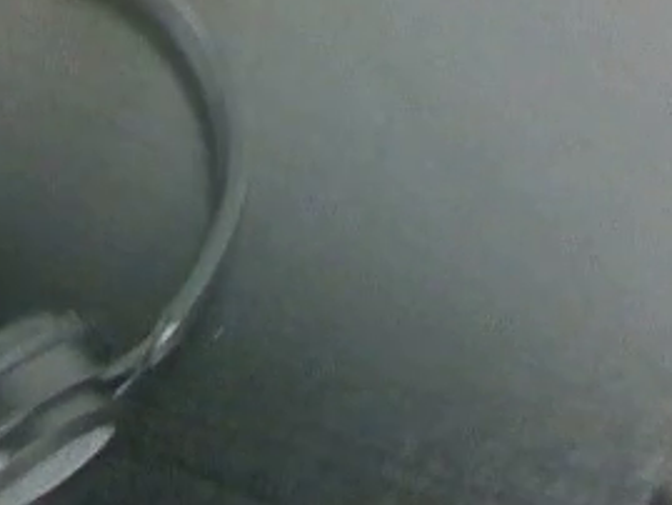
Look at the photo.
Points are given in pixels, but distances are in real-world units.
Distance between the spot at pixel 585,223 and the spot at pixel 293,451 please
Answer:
~120 mm.
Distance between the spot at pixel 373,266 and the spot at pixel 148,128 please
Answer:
~82 mm.
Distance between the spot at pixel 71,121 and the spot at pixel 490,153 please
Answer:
~133 mm.
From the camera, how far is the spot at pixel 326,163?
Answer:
~481 mm.
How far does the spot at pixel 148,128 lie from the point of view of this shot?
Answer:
~468 mm.
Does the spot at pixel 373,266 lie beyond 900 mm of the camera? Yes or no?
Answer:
No.
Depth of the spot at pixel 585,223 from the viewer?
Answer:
~486 mm.
